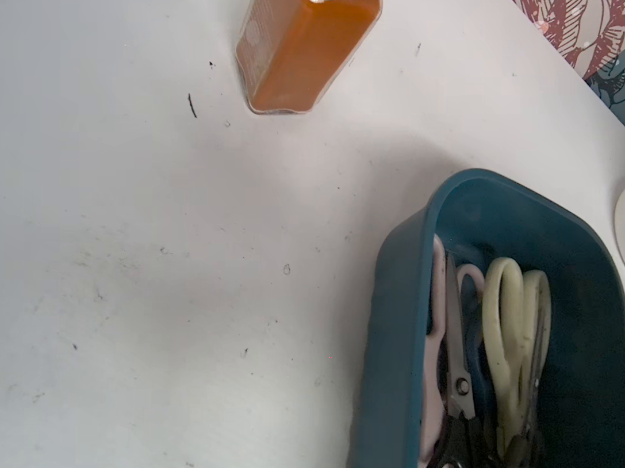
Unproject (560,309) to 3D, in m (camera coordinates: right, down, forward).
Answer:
(0.177, 0.051, 0.263)

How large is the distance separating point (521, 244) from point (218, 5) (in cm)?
24.0

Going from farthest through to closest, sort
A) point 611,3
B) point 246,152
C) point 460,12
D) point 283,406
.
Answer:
1. point 611,3
2. point 460,12
3. point 246,152
4. point 283,406

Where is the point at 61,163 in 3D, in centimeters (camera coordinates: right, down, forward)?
(-11.4, -2.9, 18.5)

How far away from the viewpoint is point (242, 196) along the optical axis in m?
0.217

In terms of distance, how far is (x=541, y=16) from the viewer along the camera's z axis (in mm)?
438

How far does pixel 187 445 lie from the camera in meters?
0.172

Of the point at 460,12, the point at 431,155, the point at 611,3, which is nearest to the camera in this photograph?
the point at 431,155

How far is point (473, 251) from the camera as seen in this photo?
0.269 meters

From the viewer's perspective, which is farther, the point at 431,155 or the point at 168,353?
the point at 431,155

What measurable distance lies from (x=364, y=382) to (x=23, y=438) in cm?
15.3

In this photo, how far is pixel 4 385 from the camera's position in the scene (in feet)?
0.503

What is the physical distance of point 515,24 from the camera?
39.2cm

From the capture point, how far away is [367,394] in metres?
0.200

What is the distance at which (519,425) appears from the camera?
22.1cm

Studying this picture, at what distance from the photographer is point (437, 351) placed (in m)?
0.230

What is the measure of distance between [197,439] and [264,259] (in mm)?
89

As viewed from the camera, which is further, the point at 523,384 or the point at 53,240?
the point at 523,384

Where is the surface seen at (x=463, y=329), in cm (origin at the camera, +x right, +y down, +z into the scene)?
(9.8, 5.8, 24.2)

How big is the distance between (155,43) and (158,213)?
0.091 m

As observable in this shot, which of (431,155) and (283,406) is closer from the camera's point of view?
(283,406)

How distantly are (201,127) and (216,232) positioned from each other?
56mm

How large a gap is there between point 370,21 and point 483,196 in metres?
0.107
